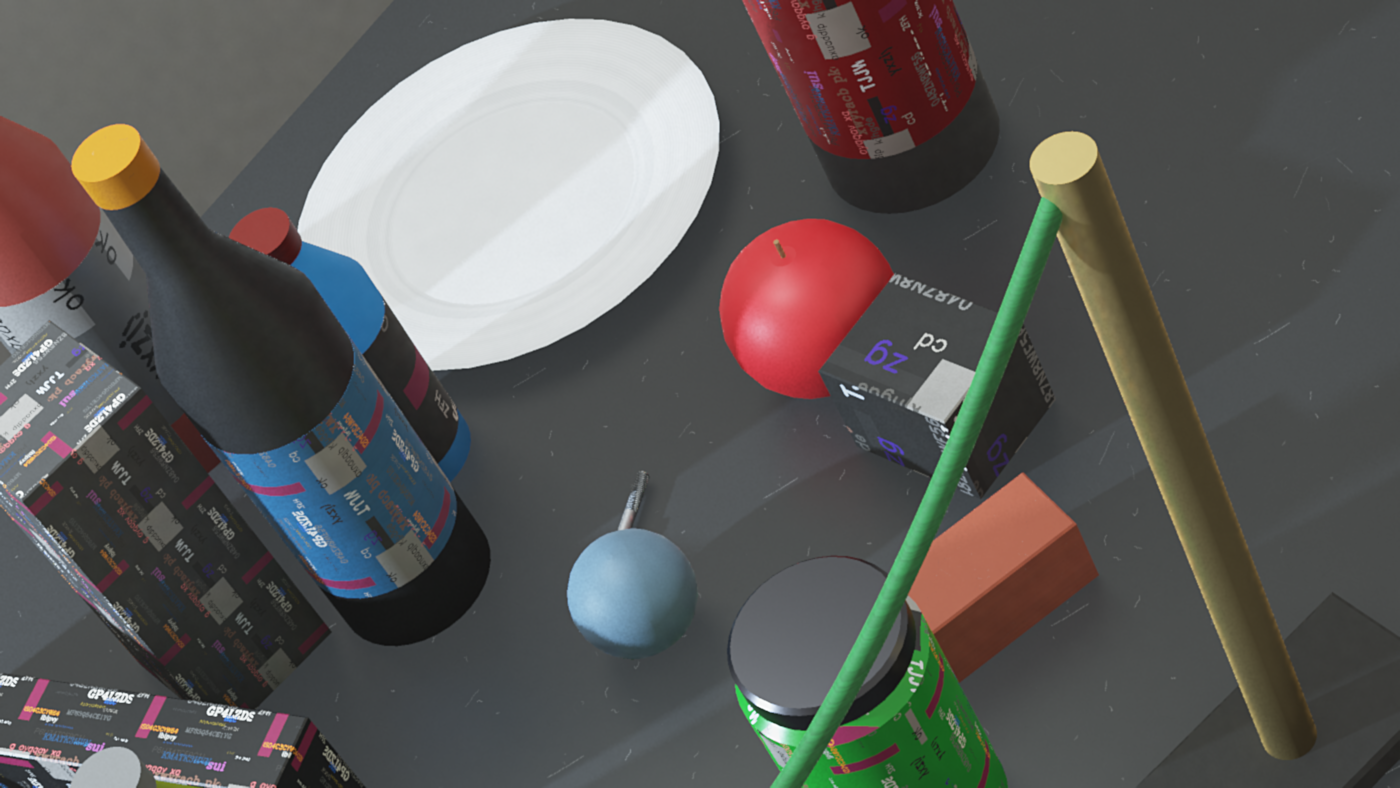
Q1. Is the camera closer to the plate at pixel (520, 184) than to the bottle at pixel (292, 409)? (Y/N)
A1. N

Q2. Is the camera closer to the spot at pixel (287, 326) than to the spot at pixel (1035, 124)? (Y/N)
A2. Y

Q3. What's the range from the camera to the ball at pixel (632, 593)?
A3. It's about 4.4 feet away.

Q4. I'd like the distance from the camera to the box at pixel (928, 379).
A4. 4.4 feet, roughly.

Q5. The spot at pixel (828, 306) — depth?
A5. Maybe 4.5 feet.

